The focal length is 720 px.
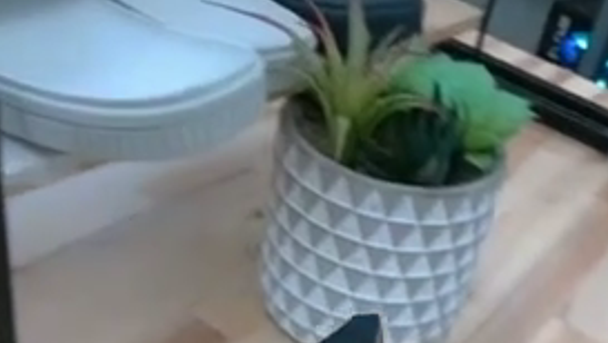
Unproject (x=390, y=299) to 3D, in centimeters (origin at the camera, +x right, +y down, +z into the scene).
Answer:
(4.9, 7.1, 39.6)

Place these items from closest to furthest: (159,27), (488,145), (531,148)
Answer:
(159,27) → (488,145) → (531,148)

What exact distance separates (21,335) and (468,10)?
384mm

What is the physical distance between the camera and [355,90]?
36.7cm

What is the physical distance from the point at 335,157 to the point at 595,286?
274 mm

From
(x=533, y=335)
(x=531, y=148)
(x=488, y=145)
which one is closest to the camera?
(x=488, y=145)

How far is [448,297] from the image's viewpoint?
416 mm

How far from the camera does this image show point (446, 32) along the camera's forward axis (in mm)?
528

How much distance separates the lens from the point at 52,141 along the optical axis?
29.0 cm

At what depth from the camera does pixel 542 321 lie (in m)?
0.481

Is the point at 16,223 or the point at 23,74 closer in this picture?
the point at 23,74

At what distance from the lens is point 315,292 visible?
40.9cm

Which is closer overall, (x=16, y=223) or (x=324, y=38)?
(x=324, y=38)

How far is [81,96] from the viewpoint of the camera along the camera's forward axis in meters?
0.280

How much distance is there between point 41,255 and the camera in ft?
1.546

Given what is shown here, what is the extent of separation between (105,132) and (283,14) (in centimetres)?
14.5

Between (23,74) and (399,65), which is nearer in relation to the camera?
(23,74)

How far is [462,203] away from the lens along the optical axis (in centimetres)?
37.2

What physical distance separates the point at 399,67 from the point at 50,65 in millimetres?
166

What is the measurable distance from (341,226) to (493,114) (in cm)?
10.2

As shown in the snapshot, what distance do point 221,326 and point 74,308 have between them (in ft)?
0.270

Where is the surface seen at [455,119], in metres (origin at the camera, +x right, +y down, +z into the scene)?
(0.078, -0.027, 0.362)

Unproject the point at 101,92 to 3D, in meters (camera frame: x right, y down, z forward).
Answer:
(-0.072, -0.028, 0.282)
